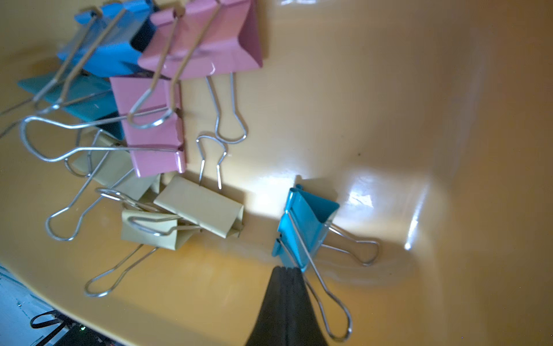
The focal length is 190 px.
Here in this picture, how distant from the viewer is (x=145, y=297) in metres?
0.114

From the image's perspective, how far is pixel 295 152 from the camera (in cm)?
10.5

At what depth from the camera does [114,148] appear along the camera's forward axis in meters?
0.113

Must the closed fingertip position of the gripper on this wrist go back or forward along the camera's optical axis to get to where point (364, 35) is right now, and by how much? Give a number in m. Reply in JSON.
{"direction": "back", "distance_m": 0.018}

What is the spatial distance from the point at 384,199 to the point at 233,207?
0.088 metres

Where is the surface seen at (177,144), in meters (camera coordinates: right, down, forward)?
(-0.062, -0.014, 0.117)

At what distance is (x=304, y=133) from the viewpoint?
100 millimetres

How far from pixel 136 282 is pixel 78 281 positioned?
0.033 meters

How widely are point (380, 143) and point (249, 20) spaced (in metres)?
0.076

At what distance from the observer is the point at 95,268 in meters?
0.123

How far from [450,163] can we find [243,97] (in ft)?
0.330

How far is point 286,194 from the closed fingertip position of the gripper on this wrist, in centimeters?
4.3

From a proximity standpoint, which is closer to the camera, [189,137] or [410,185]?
[410,185]

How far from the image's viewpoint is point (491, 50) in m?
0.068

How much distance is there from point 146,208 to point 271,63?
0.116 metres

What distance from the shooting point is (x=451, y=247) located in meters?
0.082

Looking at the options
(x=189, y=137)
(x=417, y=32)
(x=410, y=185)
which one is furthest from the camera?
(x=189, y=137)

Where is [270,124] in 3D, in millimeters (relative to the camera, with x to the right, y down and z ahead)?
(-5, -22, 103)

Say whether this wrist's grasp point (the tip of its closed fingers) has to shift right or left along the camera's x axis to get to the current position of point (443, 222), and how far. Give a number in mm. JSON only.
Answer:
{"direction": "right", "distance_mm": 74}

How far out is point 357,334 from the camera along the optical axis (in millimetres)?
89

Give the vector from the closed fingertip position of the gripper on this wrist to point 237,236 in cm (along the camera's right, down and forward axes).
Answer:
(-3.1, -0.7, 4.2)

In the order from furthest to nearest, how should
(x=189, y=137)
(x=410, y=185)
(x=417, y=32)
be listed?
(x=189, y=137)
(x=410, y=185)
(x=417, y=32)

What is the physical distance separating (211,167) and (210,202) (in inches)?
0.84

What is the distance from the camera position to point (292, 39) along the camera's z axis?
0.280 ft

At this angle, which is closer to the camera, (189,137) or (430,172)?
(430,172)

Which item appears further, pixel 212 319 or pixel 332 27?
pixel 212 319

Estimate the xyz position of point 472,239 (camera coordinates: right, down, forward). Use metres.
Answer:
(0.075, 0.025, 0.076)
